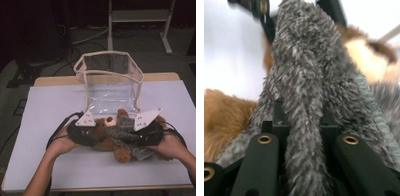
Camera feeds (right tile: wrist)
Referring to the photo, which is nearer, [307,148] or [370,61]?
[307,148]

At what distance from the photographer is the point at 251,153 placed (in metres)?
0.061

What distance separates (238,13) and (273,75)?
27.4 centimetres

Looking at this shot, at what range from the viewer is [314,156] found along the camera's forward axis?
0.226 feet

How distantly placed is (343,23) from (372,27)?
0.726ft

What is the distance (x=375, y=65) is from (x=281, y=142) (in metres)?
0.094

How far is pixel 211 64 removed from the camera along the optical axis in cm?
24.4

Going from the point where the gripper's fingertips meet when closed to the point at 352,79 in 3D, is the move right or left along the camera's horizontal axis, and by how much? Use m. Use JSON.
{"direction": "right", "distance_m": 0.034}

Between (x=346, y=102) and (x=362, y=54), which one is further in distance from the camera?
(x=362, y=54)

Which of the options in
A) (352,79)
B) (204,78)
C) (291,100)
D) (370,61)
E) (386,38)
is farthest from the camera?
(386,38)

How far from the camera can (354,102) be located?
9.6 cm

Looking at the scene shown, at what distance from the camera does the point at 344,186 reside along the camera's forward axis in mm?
66

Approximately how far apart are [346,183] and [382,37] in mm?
282

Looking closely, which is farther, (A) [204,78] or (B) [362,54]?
(A) [204,78]

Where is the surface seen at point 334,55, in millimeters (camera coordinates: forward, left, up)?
(101, -17, 24)

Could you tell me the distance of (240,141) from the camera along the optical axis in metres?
0.085

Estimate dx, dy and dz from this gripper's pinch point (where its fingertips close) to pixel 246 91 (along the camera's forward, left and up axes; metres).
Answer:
(0.121, 0.070, 0.017)

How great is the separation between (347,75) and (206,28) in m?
0.272

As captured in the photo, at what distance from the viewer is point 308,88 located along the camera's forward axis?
0.082 meters

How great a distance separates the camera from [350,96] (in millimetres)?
98

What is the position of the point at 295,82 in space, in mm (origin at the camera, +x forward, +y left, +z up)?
(85, 3, 8)

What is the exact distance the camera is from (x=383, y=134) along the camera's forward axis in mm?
90

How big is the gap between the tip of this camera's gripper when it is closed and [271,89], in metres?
0.024

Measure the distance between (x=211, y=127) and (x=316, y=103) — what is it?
75 millimetres

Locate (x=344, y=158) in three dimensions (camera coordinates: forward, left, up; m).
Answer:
(0.064, -0.015, -0.021)

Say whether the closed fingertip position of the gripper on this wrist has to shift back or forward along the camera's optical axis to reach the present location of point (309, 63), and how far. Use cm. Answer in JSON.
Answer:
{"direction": "back", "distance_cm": 2.4}

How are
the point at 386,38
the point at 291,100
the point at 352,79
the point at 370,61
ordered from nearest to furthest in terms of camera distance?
the point at 291,100, the point at 352,79, the point at 370,61, the point at 386,38
